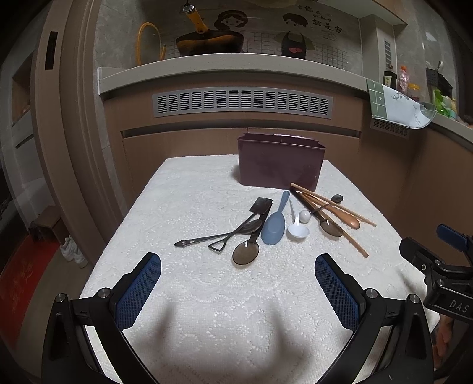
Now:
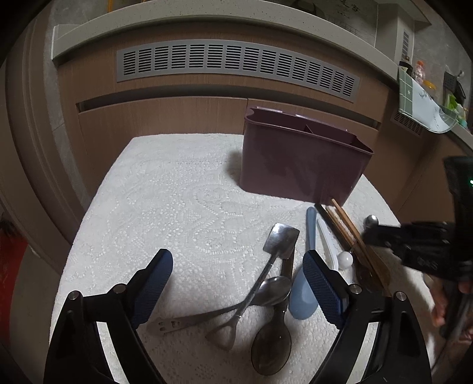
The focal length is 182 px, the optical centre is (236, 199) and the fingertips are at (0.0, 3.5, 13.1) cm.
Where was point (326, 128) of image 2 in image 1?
[296, 139]
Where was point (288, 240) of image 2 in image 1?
[265, 204]
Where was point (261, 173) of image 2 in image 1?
[252, 173]
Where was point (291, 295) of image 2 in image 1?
[263, 229]
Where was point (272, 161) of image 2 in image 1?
[257, 163]
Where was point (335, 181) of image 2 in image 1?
[304, 172]
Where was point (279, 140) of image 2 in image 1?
[262, 149]
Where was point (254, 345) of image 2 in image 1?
[235, 249]
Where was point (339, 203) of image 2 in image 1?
[308, 188]
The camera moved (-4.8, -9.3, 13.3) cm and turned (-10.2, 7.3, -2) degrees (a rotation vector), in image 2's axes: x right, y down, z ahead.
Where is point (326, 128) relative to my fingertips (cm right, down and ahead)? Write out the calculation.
In image 1: (296, 139)
Lens distortion: too large to triangulate
Depth by eye ≈ 25.1 cm
Right of the camera ≈ 14.5 cm
Down from the camera ≈ -11.5 cm
Offset = (right, down, depth) − fingertips = (14.5, -11.5, 25.1) − (0.0, 3.5, 13.1) = (14.5, -15.0, 12.0) cm
Between the fingers? no
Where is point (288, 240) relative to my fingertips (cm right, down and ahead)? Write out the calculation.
In image 1: (265, 204)
Lens distortion: small
With the camera's turn undone = (265, 204) rotated by (10.2, -7.3, 2) degrees = (242, 172)
Parallax in y = 172 − 240 = -68 px
Pixels from centre = 172 − 199 = -27 px
Depth = (focal length × move down − pixels from centre × move ahead) ÷ parallax = (182 × (-9.3) − (-27) × 13.3) ÷ (-68) = (-1692.6 − (-359.1)) ÷ (-68) = -1333.5 ÷ (-68) = 19.6 cm
Right of the camera ≈ 5.8 cm
Down from the camera ≈ 4.5 cm
Offset = (right, down, depth) − fingertips = (5.8, 4.5, 19.6) − (0.0, 3.5, 13.1) = (5.8, 1.0, 6.5) cm
Between the fingers? no
